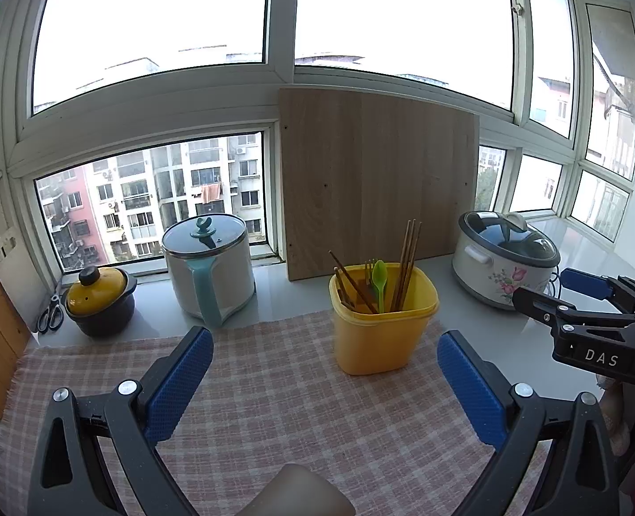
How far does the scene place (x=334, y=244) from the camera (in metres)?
0.609

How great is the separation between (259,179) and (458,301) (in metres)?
0.541

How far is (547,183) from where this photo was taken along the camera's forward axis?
3.460 ft

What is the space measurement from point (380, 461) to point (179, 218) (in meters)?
0.642

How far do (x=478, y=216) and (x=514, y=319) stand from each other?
26.9 centimetres

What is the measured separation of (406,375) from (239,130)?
0.565 metres

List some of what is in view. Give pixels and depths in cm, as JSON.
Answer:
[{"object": "yellow tub", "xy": [381, 332], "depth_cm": 33.1}, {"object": "pink checked cloth", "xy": [277, 395], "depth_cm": 36.2}, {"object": "flowered rice cooker", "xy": [505, 259], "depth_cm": 44.8}, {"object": "teal handle", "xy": [208, 268], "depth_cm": 40.3}, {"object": "wooden board", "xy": [376, 186], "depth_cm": 58.7}, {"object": "small yellow-lidded pot", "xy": [100, 299], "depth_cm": 38.3}]

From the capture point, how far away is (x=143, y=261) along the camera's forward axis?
607 millimetres

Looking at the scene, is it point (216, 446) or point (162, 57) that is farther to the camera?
point (162, 57)

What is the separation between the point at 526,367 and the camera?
0.371m

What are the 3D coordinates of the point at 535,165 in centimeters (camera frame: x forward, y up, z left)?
(95.8, 44.5, -106.0)

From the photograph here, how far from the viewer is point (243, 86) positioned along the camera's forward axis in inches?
17.40

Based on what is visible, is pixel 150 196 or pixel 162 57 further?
pixel 150 196

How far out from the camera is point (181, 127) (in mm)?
444

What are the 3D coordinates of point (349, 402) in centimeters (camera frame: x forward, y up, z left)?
(35.4, -20.9, -4.6)

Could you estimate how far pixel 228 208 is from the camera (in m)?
0.638

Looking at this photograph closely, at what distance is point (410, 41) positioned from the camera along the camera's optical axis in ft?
1.790
